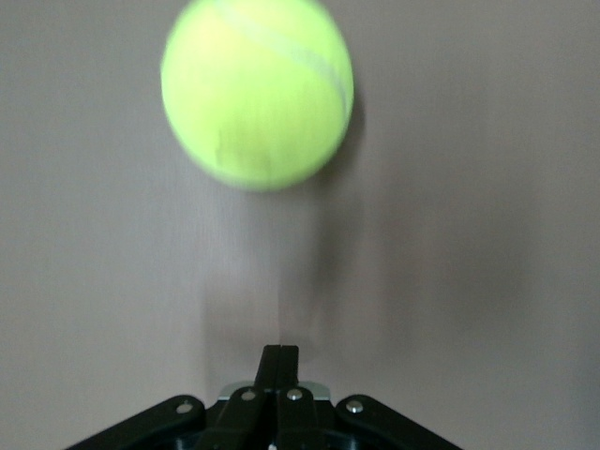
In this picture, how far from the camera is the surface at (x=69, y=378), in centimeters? around 15.4 cm
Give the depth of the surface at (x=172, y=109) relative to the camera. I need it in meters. around 0.119 m
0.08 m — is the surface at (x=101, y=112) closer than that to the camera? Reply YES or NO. NO
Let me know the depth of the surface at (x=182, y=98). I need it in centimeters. around 11.6 cm
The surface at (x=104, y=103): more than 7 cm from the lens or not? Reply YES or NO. YES
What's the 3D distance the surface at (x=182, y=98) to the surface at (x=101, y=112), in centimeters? around 4.6 cm
